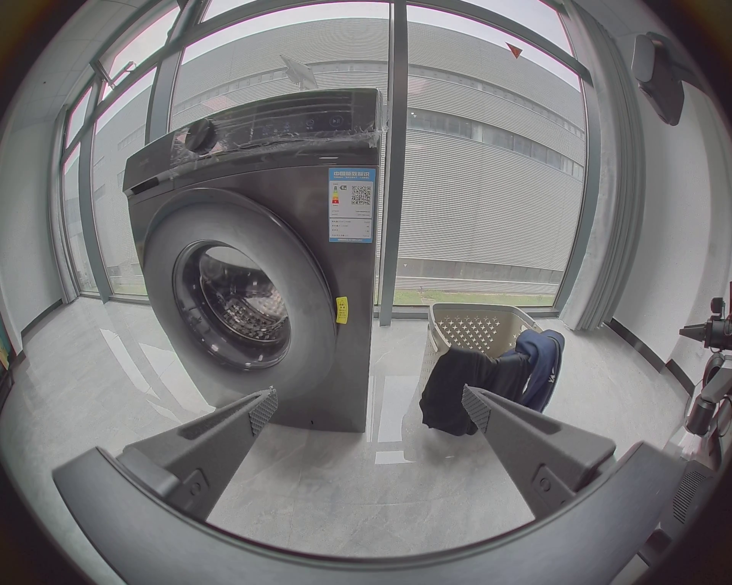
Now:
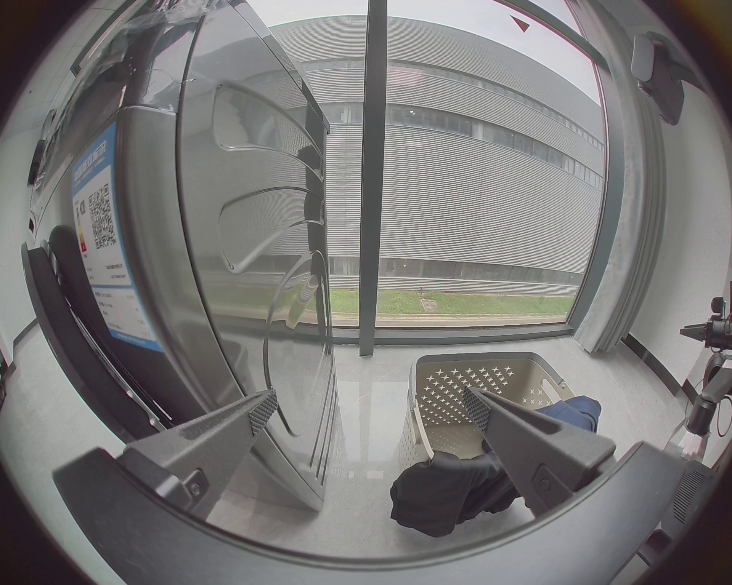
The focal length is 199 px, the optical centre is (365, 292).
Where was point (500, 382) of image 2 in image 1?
[491, 331]
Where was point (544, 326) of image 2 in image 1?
[532, 308]
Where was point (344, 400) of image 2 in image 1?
[371, 356]
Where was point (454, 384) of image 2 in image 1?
[457, 329]
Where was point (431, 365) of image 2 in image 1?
[441, 312]
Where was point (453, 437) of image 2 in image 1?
hidden
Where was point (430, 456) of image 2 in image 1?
[449, 346]
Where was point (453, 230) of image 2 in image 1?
[453, 226]
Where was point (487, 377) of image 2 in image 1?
[481, 325]
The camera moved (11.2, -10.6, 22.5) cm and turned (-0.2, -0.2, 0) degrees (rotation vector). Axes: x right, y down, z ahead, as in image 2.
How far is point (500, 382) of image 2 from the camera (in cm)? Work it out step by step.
Same point in image 1: (491, 331)
Lens distortion: too large to triangulate
Estimated depth ≈ 46.2 cm
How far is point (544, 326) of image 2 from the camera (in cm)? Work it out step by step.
Same point in image 1: (532, 308)
Lens distortion: too large to triangulate
Estimated depth ≈ 102.8 cm
